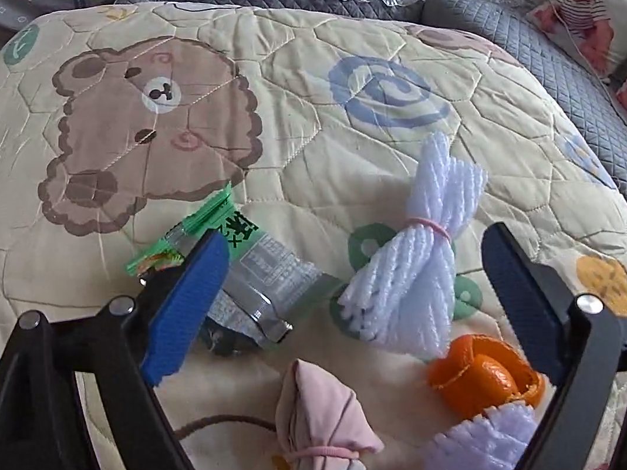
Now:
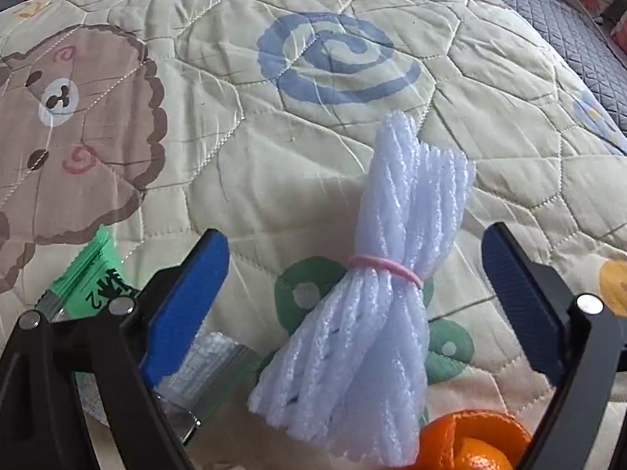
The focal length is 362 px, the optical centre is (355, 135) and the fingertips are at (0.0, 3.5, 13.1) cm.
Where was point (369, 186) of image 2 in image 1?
[417, 177]
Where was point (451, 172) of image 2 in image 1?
[471, 176]
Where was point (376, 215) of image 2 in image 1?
[424, 192]
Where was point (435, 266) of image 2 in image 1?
[459, 233]
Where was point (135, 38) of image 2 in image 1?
[225, 56]
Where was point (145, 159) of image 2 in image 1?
[246, 148]
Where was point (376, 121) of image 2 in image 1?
[418, 141]
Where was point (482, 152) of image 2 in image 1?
[492, 170]
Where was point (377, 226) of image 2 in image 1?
[424, 199]
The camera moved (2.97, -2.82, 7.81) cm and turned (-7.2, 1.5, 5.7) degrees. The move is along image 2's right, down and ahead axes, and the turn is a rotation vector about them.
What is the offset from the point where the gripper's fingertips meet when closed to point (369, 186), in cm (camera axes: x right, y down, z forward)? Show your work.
Same point in image 1: (417, 177)
Lens distortion: small
Without the rotation = (417, 177) rotated by (7.2, -1.5, -5.7) degrees = (409, 125)
Shift in y = 125 - 186 = -61 px
Pixels from centre = 125 - 135 = -10 px
Depth = (focal length * move down - pixels from centre * move ahead) / shift = (362 * (-2.82) - (-10) * 7.81) / (-61) = (-1020.84 - (-78.1)) / (-61) = -942.74 / (-61) = 15.5 cm
Right of the camera = (x - centre x) * depth / focal length = (369 - 355) * 15.5 / 362 = 0.6 cm
Down from the camera = (y - centre y) * depth / focal length = (186 - 135) * 15.5 / 362 = 2.2 cm
Offset = (right, down, depth) - fingertips = (0.6, 2.2, 15.5) - (0.0, 3.5, 13.1) = (0.6, -1.3, 2.4) cm
Between the fingers? no
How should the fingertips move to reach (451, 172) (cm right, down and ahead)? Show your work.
Same point in image 1: (471, 176)
Lens distortion: small
Without the rotation = (471, 176) rotated by (7.2, -1.5, -5.7) degrees = (461, 119)
Shift in y = 119 - 172 = -53 px
Pixels from centre = 119 - 135 = -16 px
Depth = (focal length * move down - pixels from centre * move ahead) / shift = (362 * (-2.82) - (-16) * 7.81) / (-53) = (-1020.84 - (-124.96)) / (-53) = -895.88 / (-53) = 16.9 cm
Right of the camera = (x - centre x) * depth / focal length = (451 - 355) * 16.9 / 362 = 4.5 cm
Down from the camera = (y - centre y) * depth / focal length = (172 - 135) * 16.9 / 362 = 1.7 cm
Offset = (right, down, depth) - fingertips = (4.5, 1.7, 16.9) - (0.0, 3.5, 13.1) = (4.5, -1.8, 3.8) cm
Between the fingers? no
